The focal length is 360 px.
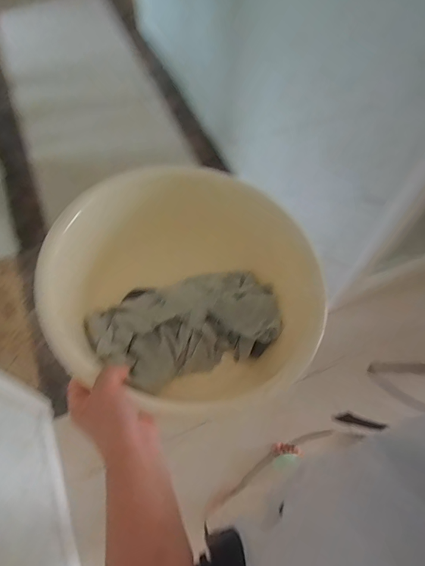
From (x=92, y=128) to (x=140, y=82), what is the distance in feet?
1.481

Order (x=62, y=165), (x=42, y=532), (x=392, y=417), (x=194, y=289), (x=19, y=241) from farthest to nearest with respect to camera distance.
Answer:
(x=62, y=165)
(x=19, y=241)
(x=392, y=417)
(x=42, y=532)
(x=194, y=289)

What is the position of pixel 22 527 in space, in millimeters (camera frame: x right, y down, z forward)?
(-378, 486, 720)

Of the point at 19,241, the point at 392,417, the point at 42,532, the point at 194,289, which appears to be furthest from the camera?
the point at 19,241

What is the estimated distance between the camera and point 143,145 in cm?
220.0

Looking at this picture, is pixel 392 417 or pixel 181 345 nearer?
pixel 181 345

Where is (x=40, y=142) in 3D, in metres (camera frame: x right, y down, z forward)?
(-1.068, -0.873, 2.247)

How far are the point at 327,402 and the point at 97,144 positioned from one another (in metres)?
1.985

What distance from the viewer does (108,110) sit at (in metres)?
2.088

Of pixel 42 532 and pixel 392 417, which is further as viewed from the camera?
pixel 392 417

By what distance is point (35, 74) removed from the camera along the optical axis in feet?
6.634

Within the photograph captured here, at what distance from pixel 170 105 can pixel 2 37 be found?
1.080 m

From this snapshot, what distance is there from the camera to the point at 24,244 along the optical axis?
1.555m

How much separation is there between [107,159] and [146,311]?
2.085 metres

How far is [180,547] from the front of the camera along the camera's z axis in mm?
301

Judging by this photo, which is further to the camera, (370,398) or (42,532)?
(370,398)

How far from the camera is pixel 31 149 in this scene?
7.408 ft

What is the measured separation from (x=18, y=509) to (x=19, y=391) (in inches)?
12.25

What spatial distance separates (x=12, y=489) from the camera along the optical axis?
2.455 feet

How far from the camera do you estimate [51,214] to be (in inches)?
99.66

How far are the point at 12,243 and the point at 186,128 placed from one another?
1059 mm

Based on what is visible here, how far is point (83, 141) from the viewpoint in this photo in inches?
89.04

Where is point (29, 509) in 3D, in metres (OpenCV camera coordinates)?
(-0.381, 0.472, 0.755)
